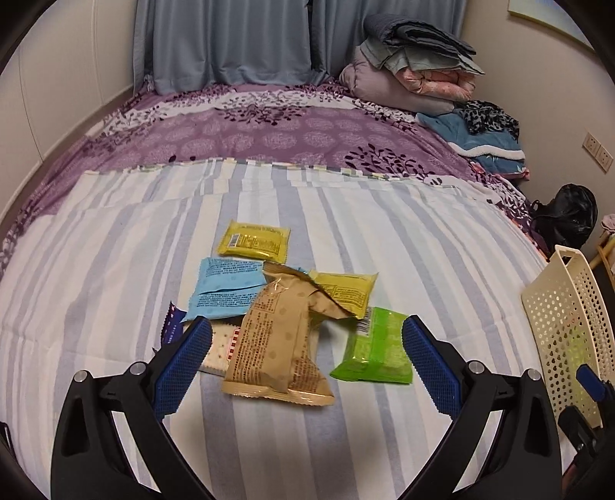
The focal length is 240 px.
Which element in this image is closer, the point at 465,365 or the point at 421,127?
the point at 465,365

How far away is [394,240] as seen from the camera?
30.9cm

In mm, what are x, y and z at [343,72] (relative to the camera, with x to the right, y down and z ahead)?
(216, -1008, 1035)

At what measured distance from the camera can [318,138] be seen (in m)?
0.64

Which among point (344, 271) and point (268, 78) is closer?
point (344, 271)

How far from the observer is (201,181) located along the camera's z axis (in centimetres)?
44.1

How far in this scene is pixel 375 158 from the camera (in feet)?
2.02

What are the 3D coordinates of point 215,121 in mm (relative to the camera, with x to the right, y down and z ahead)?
(-297, -431, 657)

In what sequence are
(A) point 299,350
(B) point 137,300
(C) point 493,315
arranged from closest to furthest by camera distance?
(A) point 299,350
(B) point 137,300
(C) point 493,315

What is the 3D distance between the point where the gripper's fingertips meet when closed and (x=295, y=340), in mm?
26

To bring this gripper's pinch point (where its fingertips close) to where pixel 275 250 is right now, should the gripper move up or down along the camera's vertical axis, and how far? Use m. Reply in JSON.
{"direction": "up", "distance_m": 0.037}

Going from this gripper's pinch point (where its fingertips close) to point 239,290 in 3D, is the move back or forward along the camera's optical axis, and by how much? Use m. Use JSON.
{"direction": "forward", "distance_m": 0.071}

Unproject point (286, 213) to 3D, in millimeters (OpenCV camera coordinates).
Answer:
(-25, -54, 325)

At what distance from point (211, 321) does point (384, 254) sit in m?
0.21

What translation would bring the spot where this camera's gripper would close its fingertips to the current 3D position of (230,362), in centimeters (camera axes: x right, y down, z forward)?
(-5.4, 4.6, 2.4)

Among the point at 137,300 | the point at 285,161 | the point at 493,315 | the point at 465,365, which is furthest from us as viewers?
the point at 285,161

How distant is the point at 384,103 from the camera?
951 mm

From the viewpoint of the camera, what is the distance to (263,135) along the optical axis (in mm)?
616

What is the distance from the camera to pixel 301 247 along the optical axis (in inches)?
11.06

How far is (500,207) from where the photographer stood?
58.1 centimetres

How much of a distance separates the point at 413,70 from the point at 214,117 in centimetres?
89.2

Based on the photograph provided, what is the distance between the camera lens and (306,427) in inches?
6.05

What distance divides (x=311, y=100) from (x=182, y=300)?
3.220 ft

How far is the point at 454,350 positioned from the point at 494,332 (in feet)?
0.79

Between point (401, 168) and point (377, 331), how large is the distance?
55.8 centimetres

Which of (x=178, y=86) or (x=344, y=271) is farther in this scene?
(x=178, y=86)

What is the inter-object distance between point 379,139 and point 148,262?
755 mm
